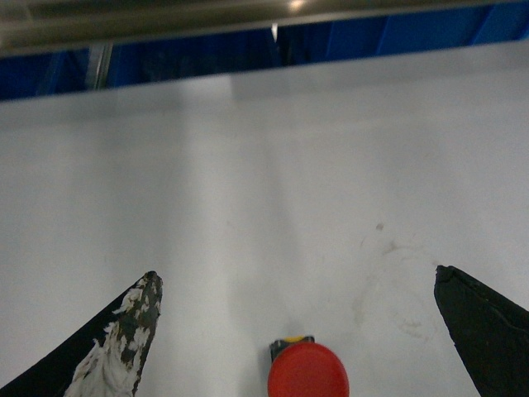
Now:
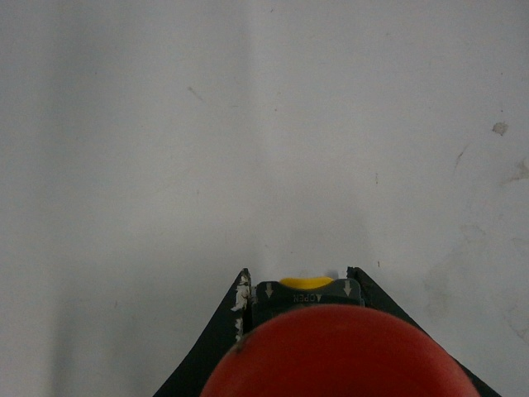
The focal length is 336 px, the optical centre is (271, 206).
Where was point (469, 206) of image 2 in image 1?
[369, 267]
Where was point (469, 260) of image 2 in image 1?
[371, 293]
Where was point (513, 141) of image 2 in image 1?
[387, 232]
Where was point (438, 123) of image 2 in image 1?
[350, 227]
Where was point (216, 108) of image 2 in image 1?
[242, 232]
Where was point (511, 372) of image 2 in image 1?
[396, 344]
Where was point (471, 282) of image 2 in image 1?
[374, 304]
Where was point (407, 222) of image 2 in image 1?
[340, 278]
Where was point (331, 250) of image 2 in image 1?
[305, 296]
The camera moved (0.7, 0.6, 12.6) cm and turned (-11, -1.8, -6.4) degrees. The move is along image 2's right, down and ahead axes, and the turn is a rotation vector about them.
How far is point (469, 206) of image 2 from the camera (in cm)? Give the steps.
Match in image 1: (369, 267)
Lens distortion: small
Without the rotation = (369, 267) rotated by (11, 1.8, 6.4) degrees = (375, 213)
Parallax in x = 375 − 469 = -94 px
Pixels from centre = 375 − 271 = 104 px
Depth = (focal length × move right − pixels from centre × move ahead) ÷ parallax = (336 × 0.7 − 104 × 12.6) ÷ (-94) = (235.2 − 1310.4) ÷ (-94) = -1075.2 ÷ (-94) = 11.4 cm
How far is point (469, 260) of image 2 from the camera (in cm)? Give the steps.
Match in image 1: (371, 293)
Lens distortion: small
Without the rotation = (371, 293) rotated by (11, 1.8, 6.4) degrees = (372, 238)
Parallax in x = 372 − 469 = -97 px
Pixels from centre = 372 − 271 = 101 px
Depth = (focal length × move right − pixels from centre × move ahead) ÷ parallax = (336 × 0.7 − 101 × 12.6) ÷ (-97) = (235.2 − 1272.6) ÷ (-97) = -1037.4 ÷ (-97) = 10.7 cm
